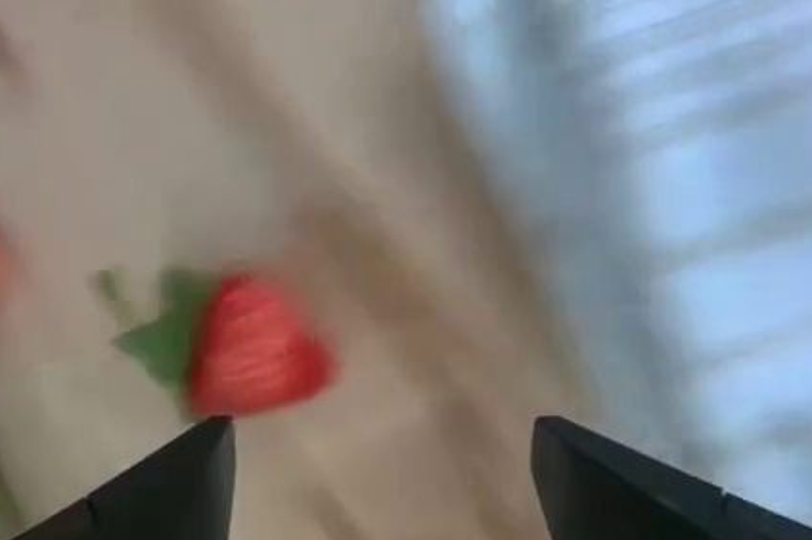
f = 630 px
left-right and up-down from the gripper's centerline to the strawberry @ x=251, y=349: Left 32 millimetres; up 1 millimetre.
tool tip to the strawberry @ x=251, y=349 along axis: 41 millimetres.
